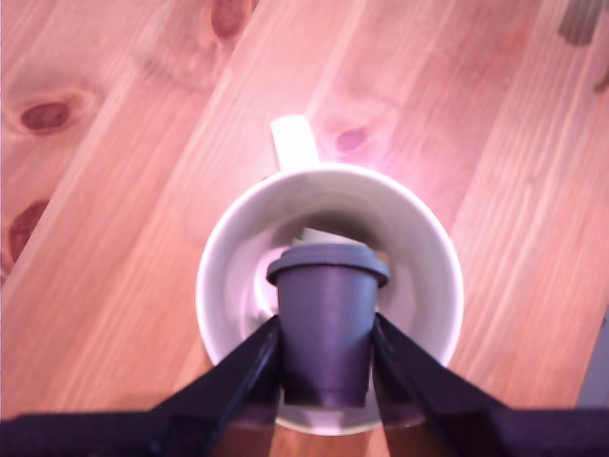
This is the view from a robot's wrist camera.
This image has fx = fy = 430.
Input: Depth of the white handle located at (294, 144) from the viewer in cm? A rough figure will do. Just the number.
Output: 15
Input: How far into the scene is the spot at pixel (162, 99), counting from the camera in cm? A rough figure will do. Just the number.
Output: 22
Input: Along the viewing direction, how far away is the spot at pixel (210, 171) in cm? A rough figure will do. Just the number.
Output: 22
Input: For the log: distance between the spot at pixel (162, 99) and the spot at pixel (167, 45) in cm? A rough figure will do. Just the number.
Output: 3
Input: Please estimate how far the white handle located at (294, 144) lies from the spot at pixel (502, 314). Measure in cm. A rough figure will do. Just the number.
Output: 14
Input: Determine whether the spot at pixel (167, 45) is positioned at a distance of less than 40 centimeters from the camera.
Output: Yes
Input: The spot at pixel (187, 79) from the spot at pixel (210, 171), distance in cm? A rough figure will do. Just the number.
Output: 5
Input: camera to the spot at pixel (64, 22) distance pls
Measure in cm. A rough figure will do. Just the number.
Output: 22
